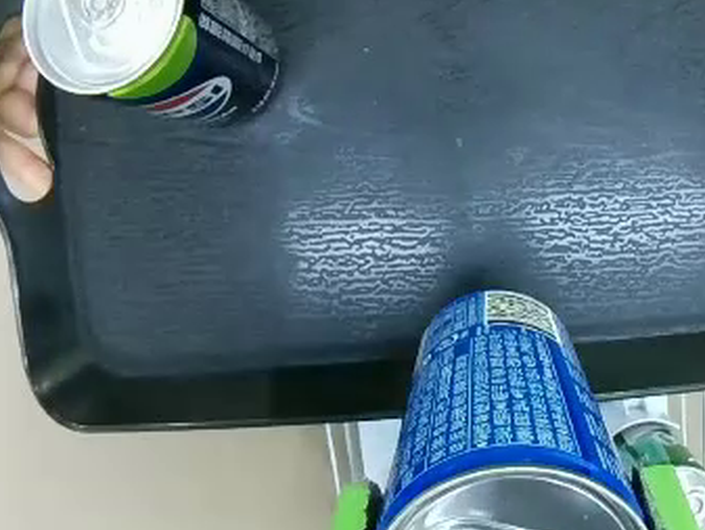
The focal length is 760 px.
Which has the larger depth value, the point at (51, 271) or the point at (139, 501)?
The point at (139, 501) lies farther out.
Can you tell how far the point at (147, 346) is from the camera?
It's roughly 335 mm from the lens.
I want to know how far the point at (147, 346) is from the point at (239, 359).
roughly 44 mm
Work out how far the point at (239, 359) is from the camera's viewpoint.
The depth is 329 mm.
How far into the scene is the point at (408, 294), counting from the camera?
Roughly 312 mm from the viewpoint.
